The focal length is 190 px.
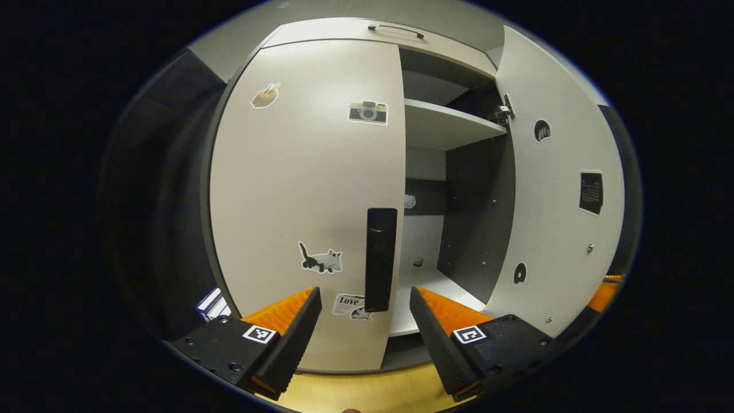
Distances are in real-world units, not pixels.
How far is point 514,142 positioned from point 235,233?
512mm

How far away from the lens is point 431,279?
0.505 m

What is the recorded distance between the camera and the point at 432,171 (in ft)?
1.811

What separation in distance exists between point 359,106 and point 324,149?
0.079m

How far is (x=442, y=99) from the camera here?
0.449 meters

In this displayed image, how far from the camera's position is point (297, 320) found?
8.8 cm

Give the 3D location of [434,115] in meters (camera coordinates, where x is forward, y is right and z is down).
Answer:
(0.274, 0.121, -0.193)

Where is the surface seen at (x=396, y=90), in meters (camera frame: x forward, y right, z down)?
(0.200, 0.040, -0.184)

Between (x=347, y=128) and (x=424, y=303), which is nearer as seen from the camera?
(x=424, y=303)

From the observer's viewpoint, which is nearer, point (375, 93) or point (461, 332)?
point (461, 332)

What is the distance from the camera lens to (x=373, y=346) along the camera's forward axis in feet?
0.784

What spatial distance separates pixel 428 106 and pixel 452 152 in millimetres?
307

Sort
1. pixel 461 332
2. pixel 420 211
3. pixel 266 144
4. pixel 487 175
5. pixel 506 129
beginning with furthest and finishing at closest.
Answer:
pixel 420 211, pixel 487 175, pixel 506 129, pixel 266 144, pixel 461 332

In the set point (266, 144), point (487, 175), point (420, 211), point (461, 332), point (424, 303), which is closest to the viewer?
point (461, 332)

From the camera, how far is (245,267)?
19.3 centimetres

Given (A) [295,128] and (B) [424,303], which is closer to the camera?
(B) [424,303]

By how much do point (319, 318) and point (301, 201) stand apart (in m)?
0.194

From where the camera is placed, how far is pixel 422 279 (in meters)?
0.510

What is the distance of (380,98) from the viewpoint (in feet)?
0.651

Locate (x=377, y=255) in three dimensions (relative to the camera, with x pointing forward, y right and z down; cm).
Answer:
(18.2, 1.1, 5.4)

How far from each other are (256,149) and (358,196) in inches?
5.60

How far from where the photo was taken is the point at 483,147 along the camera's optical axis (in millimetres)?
370

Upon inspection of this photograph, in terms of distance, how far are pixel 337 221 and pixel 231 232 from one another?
0.141 m
